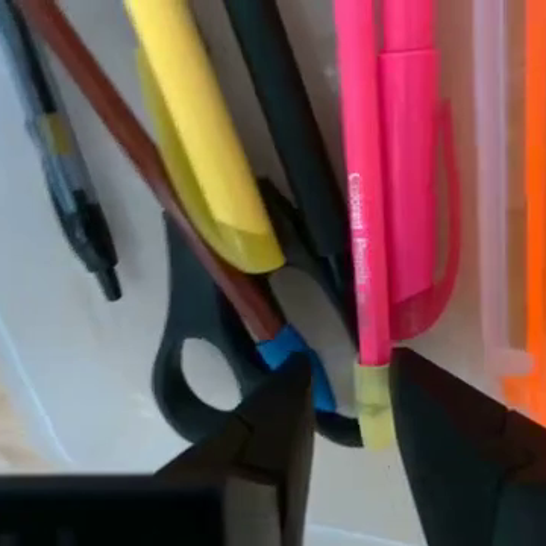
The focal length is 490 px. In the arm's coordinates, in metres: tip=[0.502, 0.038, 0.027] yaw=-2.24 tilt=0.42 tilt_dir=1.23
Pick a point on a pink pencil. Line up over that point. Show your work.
Pink pencil: pixel (360, 199)
Going straight down, the gripper lands at: (353, 354)
Error right in the image ≈ 0.003 m
Error up in the image ≈ 0.040 m
Image right, in the arm's axes = (cos(yaw), sin(yaw)) = (cos(-2.24), sin(-2.24)) = (-0.620, -0.784)
Image up, in the arm's axes = (-sin(yaw), cos(yaw)) = (0.784, -0.620)
Move = error right × image right + error up × image up = 0.003 × (-0.620, -0.784) + 0.040 × (0.784, -0.620) = (0.029, -0.027) m
Goal = tip + move = (0.502, 0.038) + (0.029, -0.027) = (0.531, 0.011) m
Distance to move = √(0.029² + (-0.027)²) = 0.040 m
Lined up before moving (within 0.02 m)? 0.040 ≥ 0.02, so no
